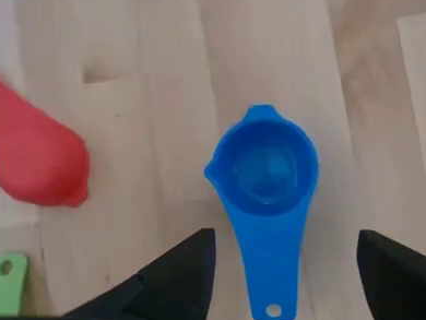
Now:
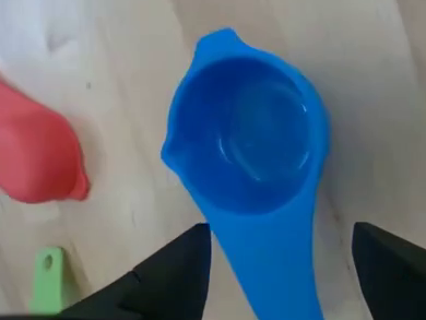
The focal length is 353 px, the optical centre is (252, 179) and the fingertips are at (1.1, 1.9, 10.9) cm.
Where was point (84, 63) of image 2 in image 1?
[118, 98]
